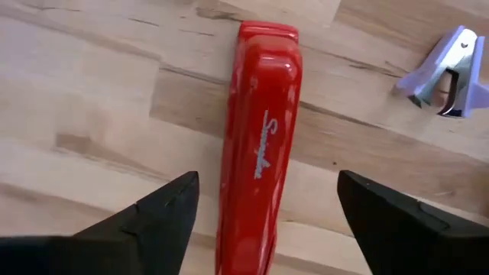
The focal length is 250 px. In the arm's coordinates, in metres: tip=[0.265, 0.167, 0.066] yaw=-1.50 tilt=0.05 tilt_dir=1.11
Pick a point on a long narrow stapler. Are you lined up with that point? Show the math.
Long narrow stapler: at (257, 145)
Going straight down, the gripper lands at: (272, 164)
Gap right in the picture ≈ -0.007 m
Gap up in the picture ≈ 0.010 m
Picture right, in the arm's axes = (cos(yaw), sin(yaw)) = (cos(-1.50), sin(-1.50)) = (0.071, -0.997)
Picture up, in the arm's axes = (-sin(yaw), cos(yaw)) = (0.997, 0.071)
Move = gap right × picture right + gap up × picture up = -0.007 × (0.071, -0.997) + 0.010 × (0.997, 0.071) = (0.009, 0.008) m
New position = tip + move = (0.265, 0.167) + (0.009, 0.008) = (0.274, 0.175) m
Length of the move = √(0.009² + 0.008²) = 0.012 m
Lined up (within 0.02 m)? 0.012 < 0.02, so yes
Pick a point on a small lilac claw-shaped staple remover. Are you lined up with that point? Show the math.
Small lilac claw-shaped staple remover: at (442, 68)
Going straight down, the gripper lands at: (272, 164)
Gap right in the picture ≈ 0.109 m
Gap up in the picture ≈ 0.044 m
Picture right, in the arm's axes = (cos(yaw), sin(yaw)) = (cos(-1.50), sin(-1.50)) = (0.071, -0.997)
Picture up, in the arm's axes = (-sin(yaw), cos(yaw)) = (0.997, 0.071)
Move = gap right × picture right + gap up × picture up = 0.109 × (0.071, -0.997) + 0.044 × (0.997, 0.071) = (0.052, -0.106) m
New position = tip + move = (0.265, 0.167) + (0.052, -0.106) = (0.317, 0.061) m
Length of the move = √(0.052² + (-0.106)²) = 0.118 m
Lined up (within 0.02 m)? 0.118 ≥ 0.02, so no
